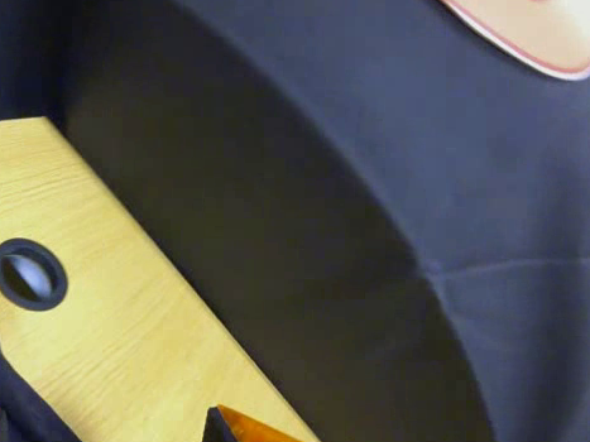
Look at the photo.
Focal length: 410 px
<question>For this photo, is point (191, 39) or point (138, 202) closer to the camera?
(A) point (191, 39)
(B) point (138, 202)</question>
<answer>(A) point (191, 39)</answer>
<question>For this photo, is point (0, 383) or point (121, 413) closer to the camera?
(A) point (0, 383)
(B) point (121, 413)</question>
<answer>(A) point (0, 383)</answer>
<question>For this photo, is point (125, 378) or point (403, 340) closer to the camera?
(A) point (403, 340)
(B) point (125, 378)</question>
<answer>(B) point (125, 378)</answer>
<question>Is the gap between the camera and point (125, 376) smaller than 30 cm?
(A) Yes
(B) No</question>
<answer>(A) Yes</answer>
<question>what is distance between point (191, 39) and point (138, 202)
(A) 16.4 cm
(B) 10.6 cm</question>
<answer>(A) 16.4 cm</answer>
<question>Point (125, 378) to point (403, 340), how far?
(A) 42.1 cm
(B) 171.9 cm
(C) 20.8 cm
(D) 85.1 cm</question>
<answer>(C) 20.8 cm</answer>
